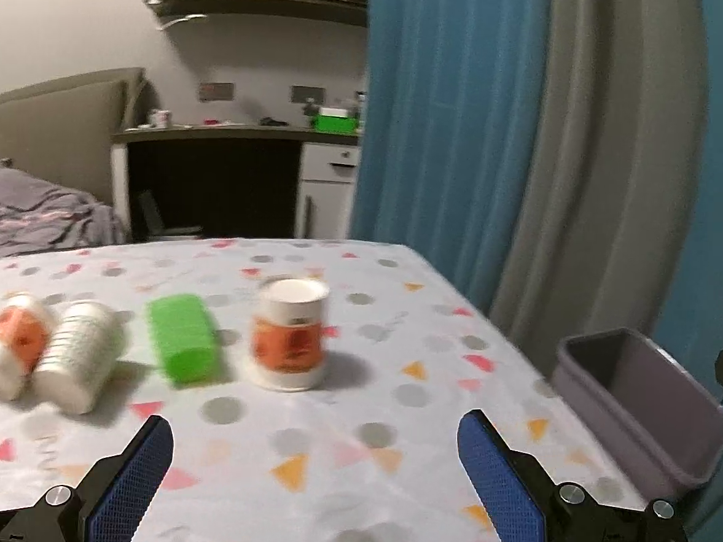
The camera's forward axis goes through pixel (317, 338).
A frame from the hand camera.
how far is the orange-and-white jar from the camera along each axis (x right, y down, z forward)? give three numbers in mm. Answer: (-21, 12, 288)
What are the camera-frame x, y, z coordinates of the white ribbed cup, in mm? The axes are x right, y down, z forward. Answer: (-176, 30, 239)
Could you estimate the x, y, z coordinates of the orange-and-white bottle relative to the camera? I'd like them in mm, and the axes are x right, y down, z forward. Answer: (-253, 21, 236)
